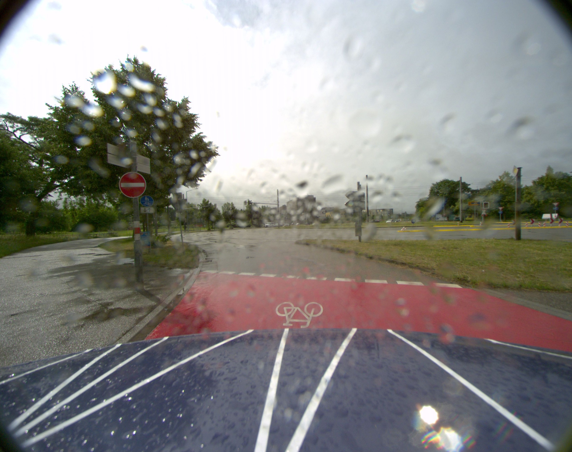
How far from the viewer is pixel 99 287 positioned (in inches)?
218

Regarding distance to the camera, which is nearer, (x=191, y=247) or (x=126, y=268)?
(x=126, y=268)

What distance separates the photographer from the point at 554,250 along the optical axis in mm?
7478

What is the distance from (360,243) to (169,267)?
9.25 meters

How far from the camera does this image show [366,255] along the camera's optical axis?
7.98 meters

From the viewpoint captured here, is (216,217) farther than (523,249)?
Yes

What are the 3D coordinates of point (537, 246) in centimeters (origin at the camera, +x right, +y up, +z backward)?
(1055, -77, -848)

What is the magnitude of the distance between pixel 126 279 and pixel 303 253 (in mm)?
7094

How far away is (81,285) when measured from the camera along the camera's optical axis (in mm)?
5711

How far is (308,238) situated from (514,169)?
12.6 m

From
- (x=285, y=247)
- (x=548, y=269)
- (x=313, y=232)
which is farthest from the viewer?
(x=313, y=232)

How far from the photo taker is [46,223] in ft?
169

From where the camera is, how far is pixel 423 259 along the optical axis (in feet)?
22.6

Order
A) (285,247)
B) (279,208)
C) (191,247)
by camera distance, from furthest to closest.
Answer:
(279,208)
(191,247)
(285,247)

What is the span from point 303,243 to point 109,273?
937cm

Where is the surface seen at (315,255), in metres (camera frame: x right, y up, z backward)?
(1.34, -1.27, -9.42)

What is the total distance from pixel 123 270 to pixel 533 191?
7611 centimetres

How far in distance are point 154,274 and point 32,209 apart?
19.5m

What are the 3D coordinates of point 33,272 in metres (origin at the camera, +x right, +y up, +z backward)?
(-9.49, -1.65, -7.52)

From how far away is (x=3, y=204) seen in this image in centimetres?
1497

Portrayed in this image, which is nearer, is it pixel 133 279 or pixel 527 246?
pixel 133 279

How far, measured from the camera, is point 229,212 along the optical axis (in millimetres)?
68041

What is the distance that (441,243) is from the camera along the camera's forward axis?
422 inches
